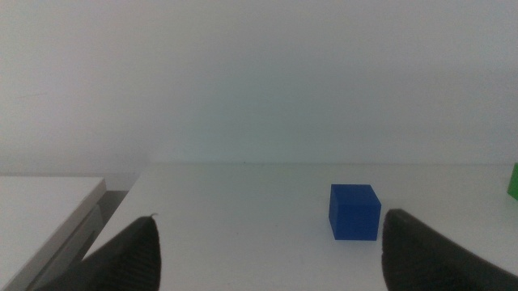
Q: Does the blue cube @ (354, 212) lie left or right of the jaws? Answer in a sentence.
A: The blue cube @ (354, 212) is positioned to the gripper's right.
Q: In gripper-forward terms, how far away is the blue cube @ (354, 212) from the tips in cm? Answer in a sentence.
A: Counting only the direction the gripper points, the blue cube @ (354, 212) is ahead of the jaw tips by 27.8 cm.
